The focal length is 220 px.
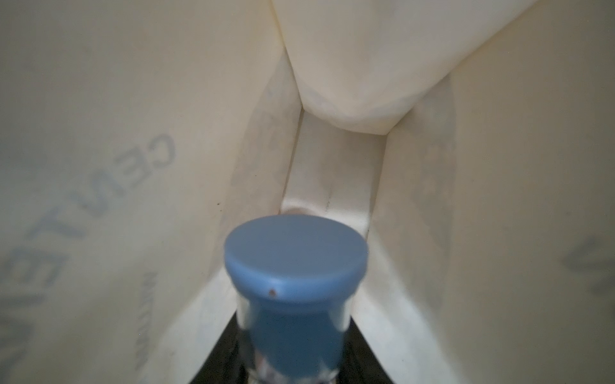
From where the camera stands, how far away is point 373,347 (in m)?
0.15

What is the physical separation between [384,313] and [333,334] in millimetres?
106

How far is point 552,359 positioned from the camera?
6.8cm

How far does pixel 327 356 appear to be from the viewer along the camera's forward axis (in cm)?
6.4

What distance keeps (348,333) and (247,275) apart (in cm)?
4.3

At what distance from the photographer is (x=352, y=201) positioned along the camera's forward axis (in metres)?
0.18

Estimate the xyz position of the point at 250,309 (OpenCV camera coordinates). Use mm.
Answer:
(-13, 30, 59)

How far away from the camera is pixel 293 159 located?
0.654ft

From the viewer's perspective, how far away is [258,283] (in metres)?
0.05

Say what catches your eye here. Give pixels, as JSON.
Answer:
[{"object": "hourglass", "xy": [296, 259]}, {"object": "glowing canvas bag", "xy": [499, 199]}]

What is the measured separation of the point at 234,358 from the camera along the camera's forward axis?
0.07 metres

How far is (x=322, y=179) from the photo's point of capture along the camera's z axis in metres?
0.19

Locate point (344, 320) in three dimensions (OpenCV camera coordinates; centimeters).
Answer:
(1.4, 3.6, 6.5)
